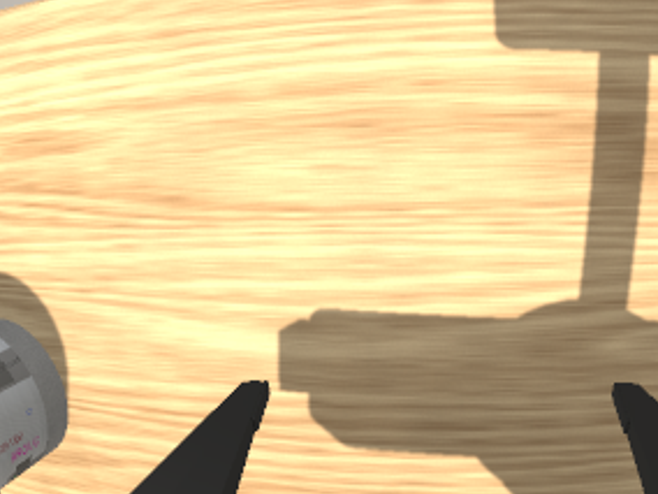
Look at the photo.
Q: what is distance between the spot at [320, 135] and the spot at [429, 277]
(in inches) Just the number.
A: 2.2
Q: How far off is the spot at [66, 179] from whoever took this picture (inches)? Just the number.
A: 9.0
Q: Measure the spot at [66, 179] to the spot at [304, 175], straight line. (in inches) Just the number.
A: 3.8
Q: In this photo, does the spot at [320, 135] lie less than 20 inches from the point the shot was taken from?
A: yes
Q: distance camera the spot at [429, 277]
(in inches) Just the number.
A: 7.7
